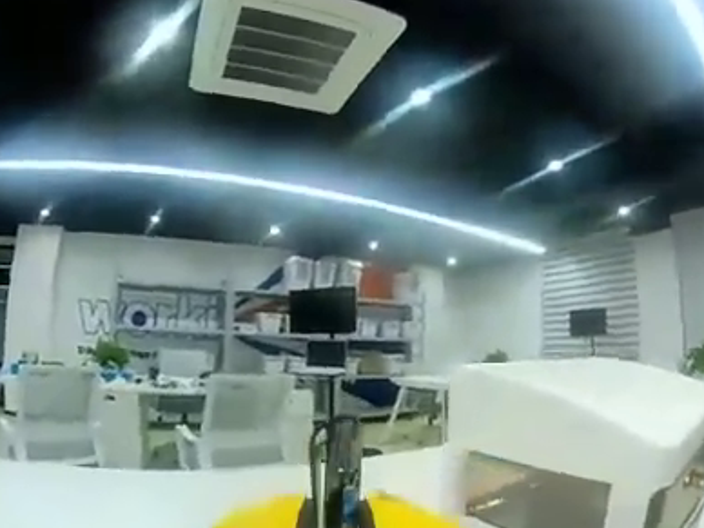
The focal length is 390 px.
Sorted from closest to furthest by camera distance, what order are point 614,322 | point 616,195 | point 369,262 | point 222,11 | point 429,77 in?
point 222,11
point 429,77
point 616,195
point 614,322
point 369,262

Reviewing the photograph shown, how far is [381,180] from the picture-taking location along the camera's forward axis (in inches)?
152.57

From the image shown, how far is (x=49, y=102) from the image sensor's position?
2.170 m

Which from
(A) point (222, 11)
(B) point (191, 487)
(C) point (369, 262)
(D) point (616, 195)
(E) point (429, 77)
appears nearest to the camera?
(B) point (191, 487)

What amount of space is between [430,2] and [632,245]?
4184mm

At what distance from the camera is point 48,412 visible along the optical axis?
135.6cm

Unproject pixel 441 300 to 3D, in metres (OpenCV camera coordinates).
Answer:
(1.563, 0.610, 6.519)

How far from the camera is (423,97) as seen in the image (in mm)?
2269

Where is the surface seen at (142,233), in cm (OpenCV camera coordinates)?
(-280.6, -49.2, 461.7)

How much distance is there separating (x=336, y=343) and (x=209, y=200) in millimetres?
2526

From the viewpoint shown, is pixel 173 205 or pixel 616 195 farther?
pixel 173 205

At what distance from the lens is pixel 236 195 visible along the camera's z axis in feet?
14.040

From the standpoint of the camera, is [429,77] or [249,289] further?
[249,289]

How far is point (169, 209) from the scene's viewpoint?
14.539ft

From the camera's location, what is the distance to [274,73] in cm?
189.7

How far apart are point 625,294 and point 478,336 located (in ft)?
8.322

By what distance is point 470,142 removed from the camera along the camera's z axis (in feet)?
10.284

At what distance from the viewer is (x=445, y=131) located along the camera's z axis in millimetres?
3011

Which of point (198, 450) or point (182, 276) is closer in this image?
point (198, 450)

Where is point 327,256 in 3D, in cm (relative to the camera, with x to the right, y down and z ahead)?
(-35.9, -10.7, 563.3)

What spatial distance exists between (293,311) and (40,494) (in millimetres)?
2698

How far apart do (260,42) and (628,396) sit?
6.528 ft

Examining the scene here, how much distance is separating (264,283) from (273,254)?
1.554ft
